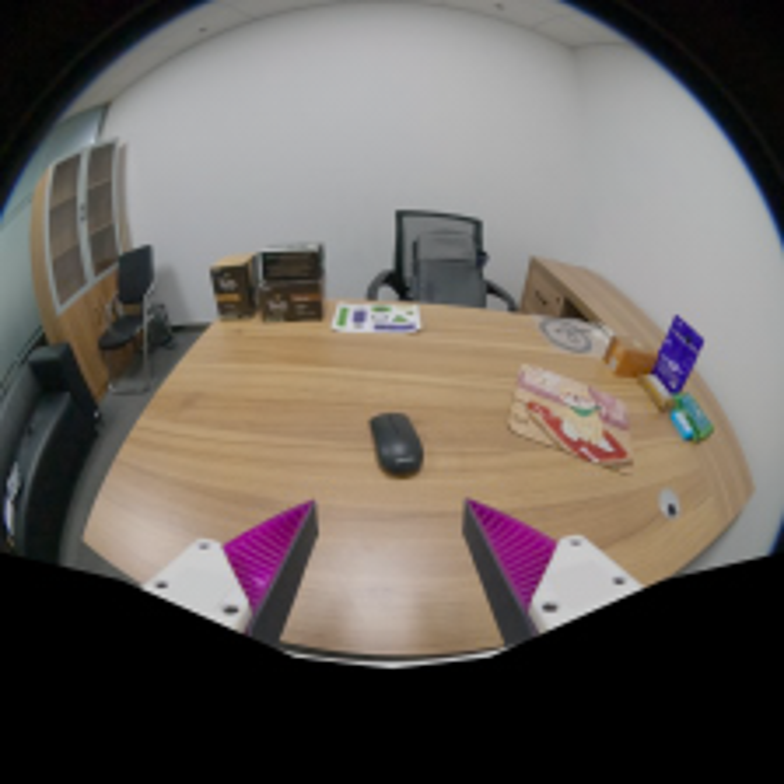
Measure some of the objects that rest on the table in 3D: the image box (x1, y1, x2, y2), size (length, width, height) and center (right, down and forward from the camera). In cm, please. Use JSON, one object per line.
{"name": "black computer mouse", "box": [371, 413, 424, 476], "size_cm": [9.4, 5.7, 3.3], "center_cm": [0.5, 7.0, 41.0]}

